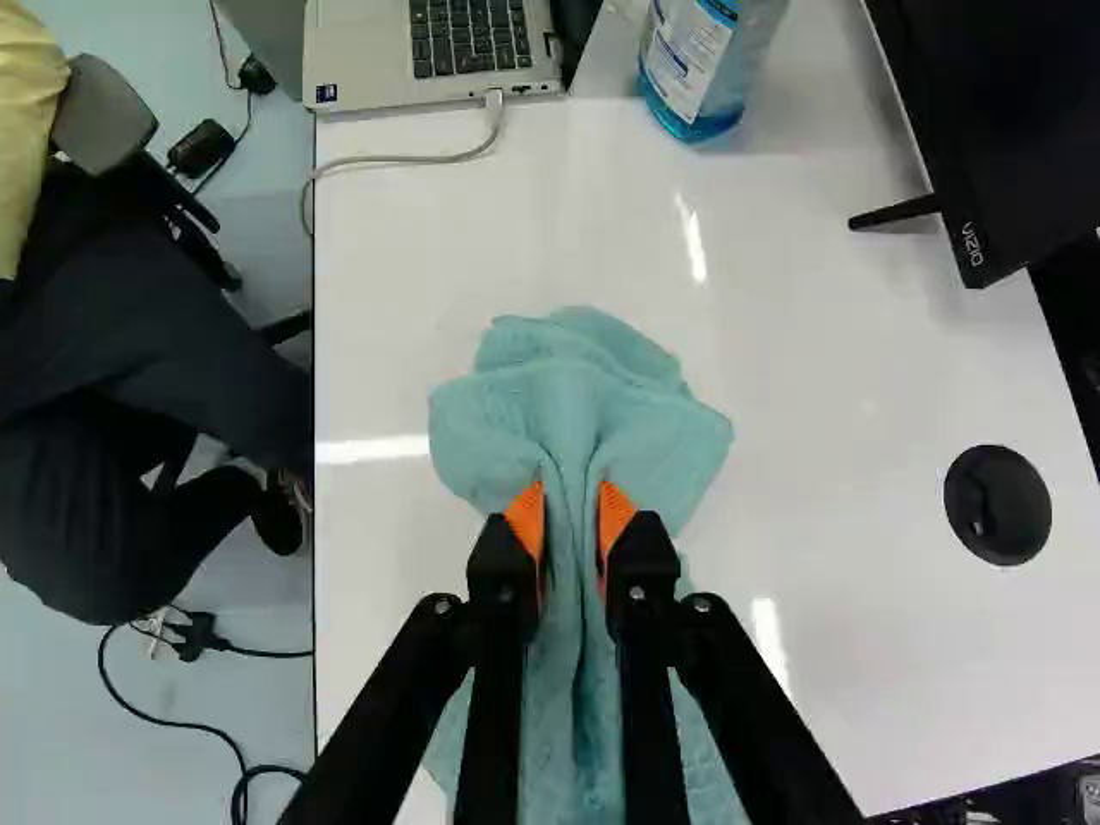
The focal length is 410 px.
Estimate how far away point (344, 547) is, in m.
0.285
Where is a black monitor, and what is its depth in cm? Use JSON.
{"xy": [999, 76], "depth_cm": 25.3}
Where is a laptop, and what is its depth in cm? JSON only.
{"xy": [375, 52], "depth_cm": 35.1}
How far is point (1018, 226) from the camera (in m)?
0.256
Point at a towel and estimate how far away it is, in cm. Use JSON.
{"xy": [571, 403], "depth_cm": 17.7}
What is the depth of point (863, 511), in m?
0.299
